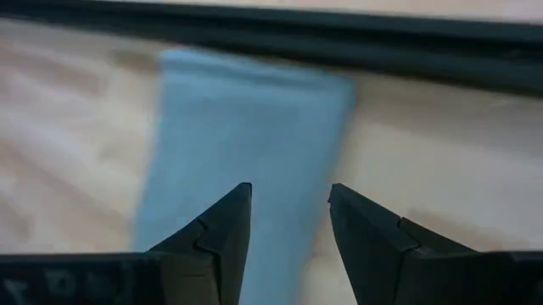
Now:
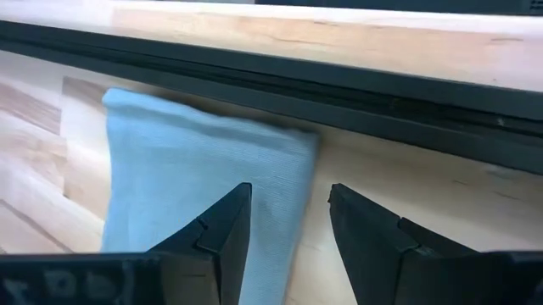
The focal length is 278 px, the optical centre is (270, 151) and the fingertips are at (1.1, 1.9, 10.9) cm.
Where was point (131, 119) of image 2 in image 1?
[182, 74]
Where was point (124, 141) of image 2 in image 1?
[173, 96]
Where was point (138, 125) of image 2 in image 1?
[190, 79]
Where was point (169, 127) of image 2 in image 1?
[217, 80]
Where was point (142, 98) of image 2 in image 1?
[195, 56]
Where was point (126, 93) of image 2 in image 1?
[181, 52]
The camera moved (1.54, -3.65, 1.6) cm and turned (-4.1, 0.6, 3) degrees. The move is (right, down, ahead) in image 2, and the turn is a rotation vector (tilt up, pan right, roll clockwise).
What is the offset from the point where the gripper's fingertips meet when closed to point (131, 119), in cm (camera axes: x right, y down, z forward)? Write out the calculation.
In image 1: (182, 74)
Lens distortion: small
Corrected for the turn = (182, 74) rotated by (4.1, -0.6, -3) degrees = (172, 57)
Parallax in y = 57 - 119 = -62 px
Pixels from centre = 57 - 151 = -94 px
Depth = (focal length * move down - pixels from centre * move ahead) / parallax = (278 * (-3.65) - (-94) * 1.6) / (-62) = (-1014.7 - (-150.4)) / (-62) = -864.3 / (-62) = 13.9 cm
Right of the camera = (x - centre x) * depth / focal length = (131 - 270) * 13.9 / 278 = -7.0 cm
Down from the camera = (y - centre y) * depth / focal length = (119 - 151) * 13.9 / 278 = -1.6 cm
Offset = (right, down, depth) - fingertips = (-7.0, -1.6, 13.9) - (1.1, 1.9, 10.9) = (-8.1, -3.5, 3.0) cm
Between the fingers? no
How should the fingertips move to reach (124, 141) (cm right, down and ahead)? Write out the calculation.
In image 1: (173, 96)
Lens distortion: small
Corrected for the turn = (173, 96) rotated by (4.1, -0.6, -3) degrees = (165, 80)
Parallax in y = 80 - 141 = -61 px
Pixels from centre = 80 - 151 = -71 px
Depth = (focal length * move down - pixels from centre * move ahead) / parallax = (278 * (-3.65) - (-71) * 1.6) / (-61) = (-1014.7 - (-113.6)) / (-61) = -901.1 / (-61) = 14.8 cm
Right of the camera = (x - centre x) * depth / focal length = (124 - 270) * 14.8 / 278 = -7.8 cm
Down from the camera = (y - centre y) * depth / focal length = (141 - 151) * 14.8 / 278 = -0.5 cm
Offset = (right, down, depth) - fingertips = (-7.8, -0.5, 14.8) - (1.1, 1.9, 10.9) = (-8.9, -2.4, 3.9) cm
Between the fingers? no
